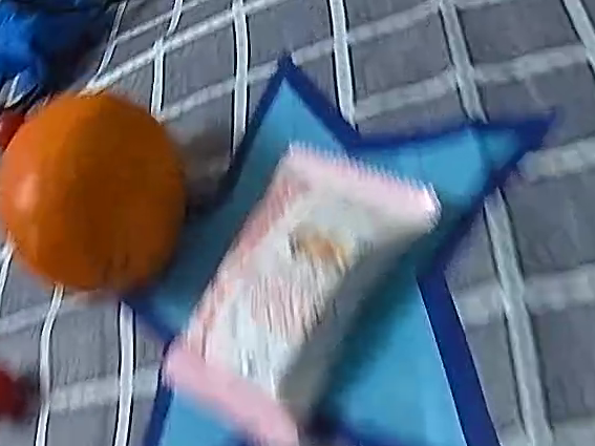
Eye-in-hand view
Should I tell a person facing the camera to turn to their left from the pink packet at [257, 351] to find the star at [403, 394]?
[A] no
[B] yes
Answer: B
When the pink packet at [257, 351] and the star are slid together sideways, which edge of the star makes contact, left or right?
[A] right
[B] left
Answer: B
